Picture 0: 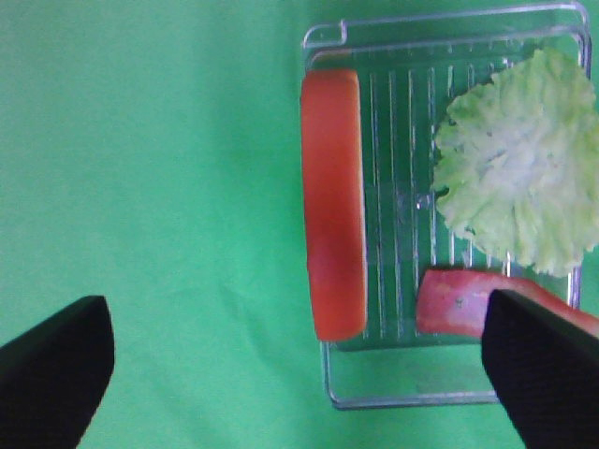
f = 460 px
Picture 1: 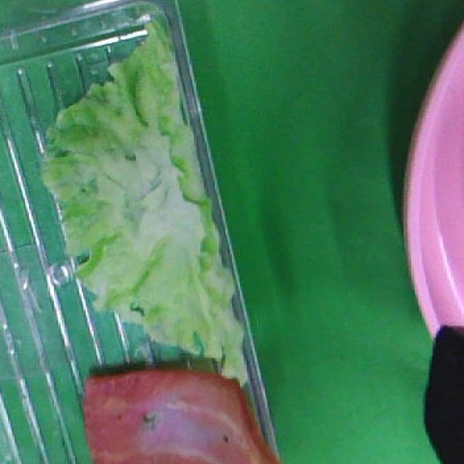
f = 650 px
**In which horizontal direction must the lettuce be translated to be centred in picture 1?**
right

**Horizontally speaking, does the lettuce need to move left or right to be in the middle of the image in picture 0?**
left

